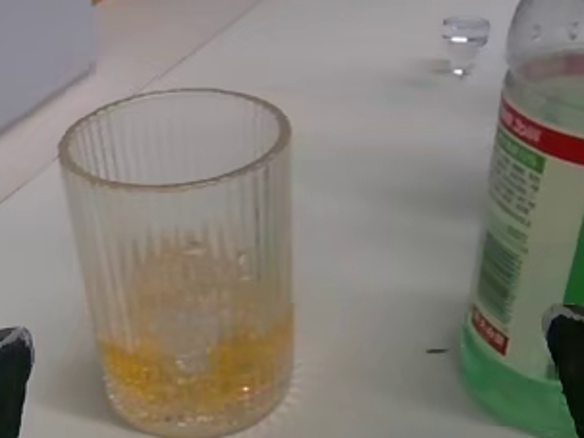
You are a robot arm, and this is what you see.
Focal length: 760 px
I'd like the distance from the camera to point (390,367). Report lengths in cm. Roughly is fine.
27 centimeters
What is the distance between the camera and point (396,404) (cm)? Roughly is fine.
26 centimeters
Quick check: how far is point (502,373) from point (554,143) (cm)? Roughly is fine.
8 centimeters
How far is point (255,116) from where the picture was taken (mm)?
244 millimeters
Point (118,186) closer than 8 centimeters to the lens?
no
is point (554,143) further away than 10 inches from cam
no
